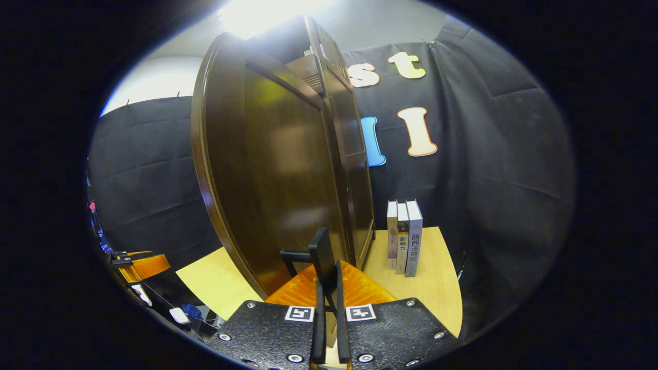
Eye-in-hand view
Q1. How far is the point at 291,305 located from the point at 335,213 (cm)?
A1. 26 centimeters

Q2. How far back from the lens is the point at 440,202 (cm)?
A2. 80 centimeters

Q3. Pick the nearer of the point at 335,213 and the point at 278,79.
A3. the point at 278,79

